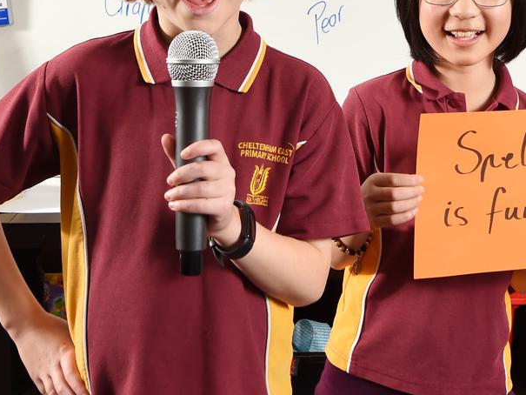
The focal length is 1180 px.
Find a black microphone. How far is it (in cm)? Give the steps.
Pixel: (191, 129)
Endpoints: (189, 275), (193, 30)
Size in the image = √((193 − 189)² + (275 − 30)²) = 245 px
True size ≈ 26.1 cm
Depth = focal length × true size / size in the image = 1180 × 26.1 / 245 = 125.7 cm
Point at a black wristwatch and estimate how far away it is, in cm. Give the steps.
Pixel: (242, 238)
Endpoints: (222, 264), (252, 209)
Size in the image = √((252 − 222)² + (264 − 209)²) = 63 px
True size ≈ 7.0 cm
Depth = focal length × true size / size in the image = 1180 × 7.0 / 63 = 131.1 cm
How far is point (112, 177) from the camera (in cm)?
136.5
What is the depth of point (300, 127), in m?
1.412
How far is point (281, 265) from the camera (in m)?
1.353
